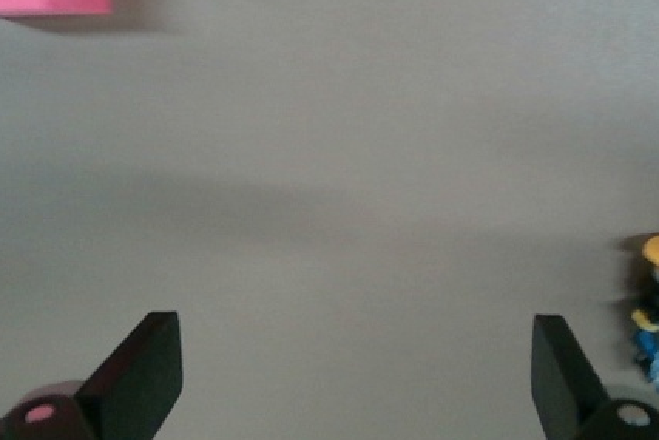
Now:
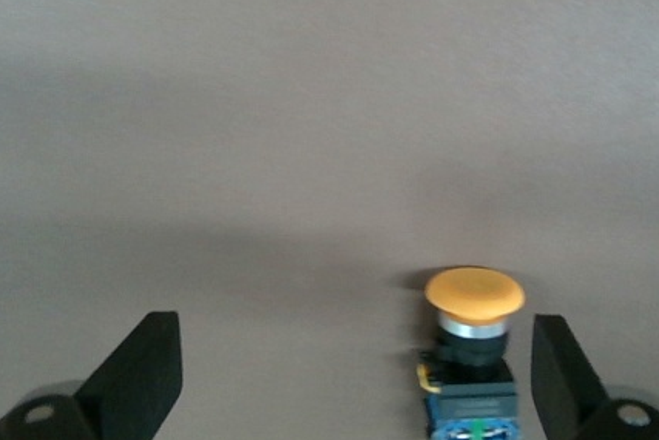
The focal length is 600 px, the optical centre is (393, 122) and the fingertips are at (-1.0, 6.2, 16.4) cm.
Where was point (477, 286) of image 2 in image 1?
out of view
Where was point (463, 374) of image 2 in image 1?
out of view
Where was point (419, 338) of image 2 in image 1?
[637, 289]
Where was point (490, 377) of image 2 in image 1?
out of view
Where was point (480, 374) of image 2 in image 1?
out of view
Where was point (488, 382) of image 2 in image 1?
out of view
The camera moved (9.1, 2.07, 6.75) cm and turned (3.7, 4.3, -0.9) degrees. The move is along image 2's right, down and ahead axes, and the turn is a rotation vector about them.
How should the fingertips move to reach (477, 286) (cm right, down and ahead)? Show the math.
Match in image 1: out of view, so can't triangulate
Estimated depth ≈ 24.0 cm
Right of the camera = (x − centre x) × depth / focal length = (477 − 393) × 24.0 / 600 = 3.4 cm
Down from the camera = (y − centre y) × depth / focal length = (286 − 122) × 24.0 / 600 = 6.6 cm
Offset = (right, down, depth) − fingertips = (3.4, 6.6, 24.0) − (-1.0, 6.2, 16.4) = (4.4, 0.4, 7.6) cm
Between the fingers? no
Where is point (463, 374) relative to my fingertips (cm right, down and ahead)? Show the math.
Match in image 1: out of view, so can't triangulate
Estimated depth ≈ 23.5 cm
Right of the camera = (x − centre x) × depth / focal length = (463 − 393) × 23.5 / 600 = 2.7 cm
Down from the camera = (y − centre y) × depth / focal length = (374 − 122) × 23.5 / 600 = 9.9 cm
Offset = (right, down, depth) − fingertips = (2.7, 9.9, 23.5) − (-1.0, 6.2, 16.4) = (3.7, 3.7, 7.1) cm
Between the fingers? no
